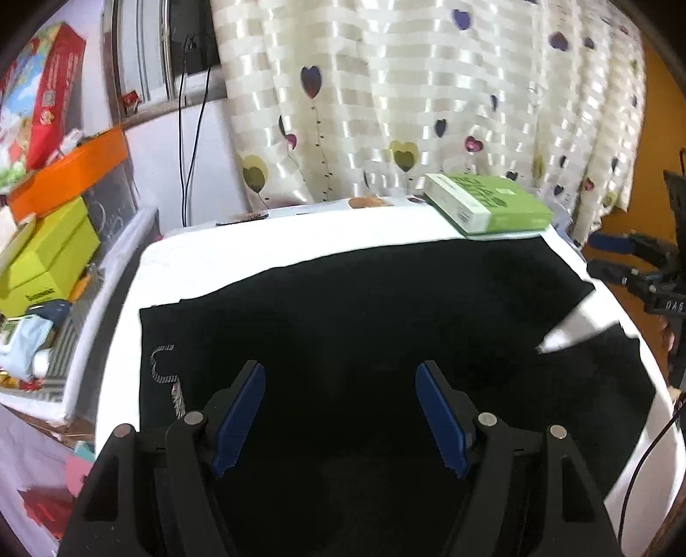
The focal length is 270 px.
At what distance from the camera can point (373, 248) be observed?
0.320 meters

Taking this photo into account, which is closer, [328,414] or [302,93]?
[328,414]

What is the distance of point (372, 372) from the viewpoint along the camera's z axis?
0.660ft

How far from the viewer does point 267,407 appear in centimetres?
17.5

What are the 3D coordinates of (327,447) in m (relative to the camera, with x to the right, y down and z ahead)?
(-0.010, 0.117, 0.158)

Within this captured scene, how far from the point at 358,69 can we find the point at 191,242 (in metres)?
0.387

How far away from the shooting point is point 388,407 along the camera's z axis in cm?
18.2

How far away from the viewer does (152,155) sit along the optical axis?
0.411 m

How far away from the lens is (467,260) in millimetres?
309

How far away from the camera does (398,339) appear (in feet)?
0.729

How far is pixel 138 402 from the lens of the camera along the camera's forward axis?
16.9cm

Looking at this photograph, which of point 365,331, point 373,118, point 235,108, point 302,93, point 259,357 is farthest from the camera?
point 373,118

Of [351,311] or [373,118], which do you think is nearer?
[351,311]

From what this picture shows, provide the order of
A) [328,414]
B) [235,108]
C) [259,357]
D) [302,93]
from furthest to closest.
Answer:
[302,93] → [235,108] → [259,357] → [328,414]

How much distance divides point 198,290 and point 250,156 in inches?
9.03

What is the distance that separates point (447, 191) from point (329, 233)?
8.04 inches

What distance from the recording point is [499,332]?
229 mm

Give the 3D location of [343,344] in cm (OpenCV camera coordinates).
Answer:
(0.0, 5.5, 21.8)

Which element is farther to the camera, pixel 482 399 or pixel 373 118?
pixel 373 118

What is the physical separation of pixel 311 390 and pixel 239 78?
1.297ft

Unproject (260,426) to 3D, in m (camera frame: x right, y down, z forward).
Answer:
(-0.060, 0.107, 0.164)

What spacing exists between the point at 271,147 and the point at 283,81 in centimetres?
15.9

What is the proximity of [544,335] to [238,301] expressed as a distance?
1.085 ft
